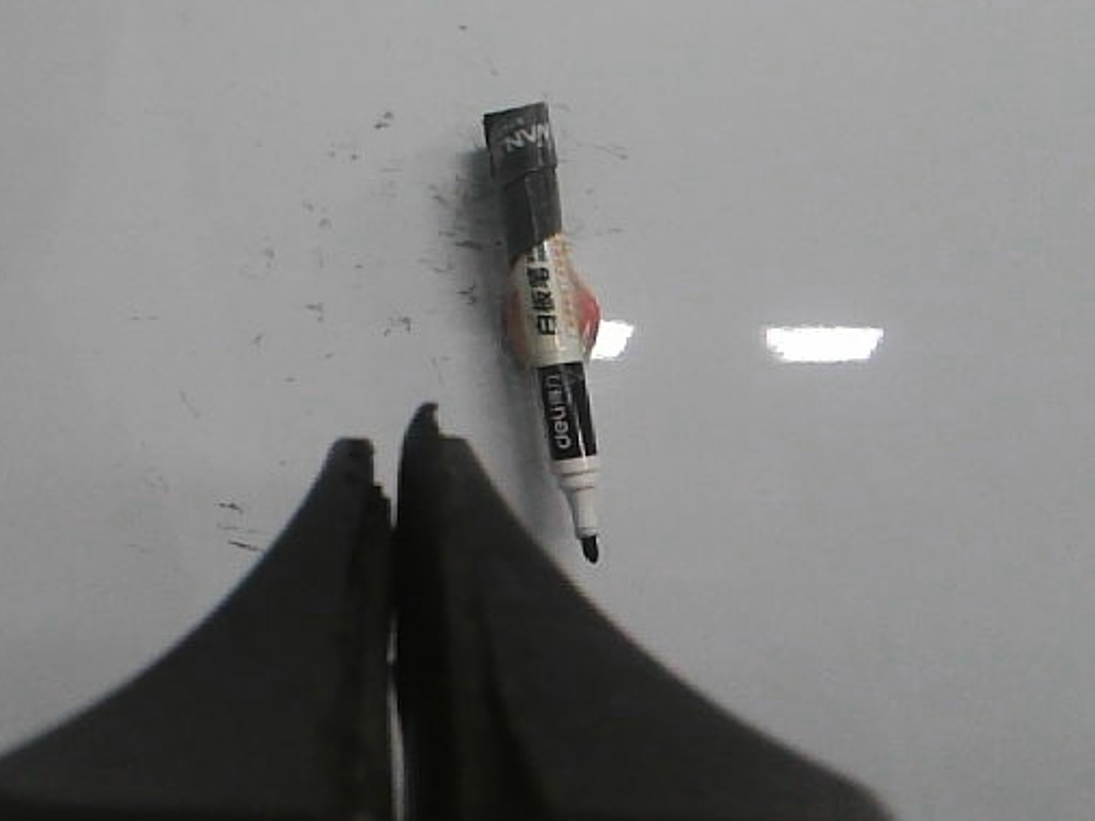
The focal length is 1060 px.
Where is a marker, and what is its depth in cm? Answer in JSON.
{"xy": [549, 307], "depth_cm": 31.9}
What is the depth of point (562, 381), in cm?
31.6
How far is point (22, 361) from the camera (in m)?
0.353
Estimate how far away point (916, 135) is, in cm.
34.7
